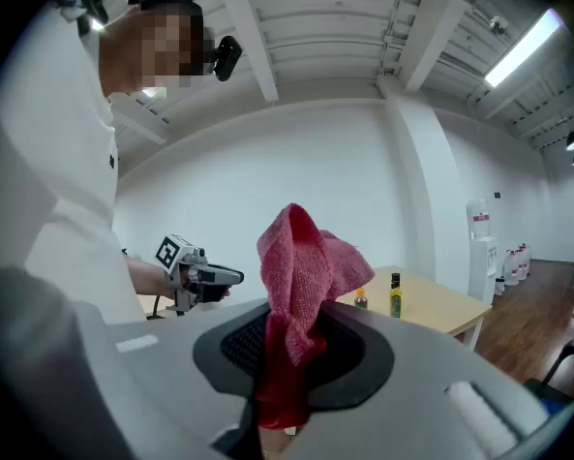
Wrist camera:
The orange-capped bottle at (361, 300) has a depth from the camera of 0.50 m.
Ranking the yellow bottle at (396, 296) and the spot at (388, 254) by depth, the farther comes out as the spot at (388, 254).
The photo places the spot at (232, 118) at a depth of 1.44 m.
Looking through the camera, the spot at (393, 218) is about 1.21 m away.
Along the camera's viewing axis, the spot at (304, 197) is 1.37 m out.
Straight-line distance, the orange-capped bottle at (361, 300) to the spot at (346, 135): 1.55 m.
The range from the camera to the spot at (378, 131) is 1.23 m.
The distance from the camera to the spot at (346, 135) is 1.30 m.
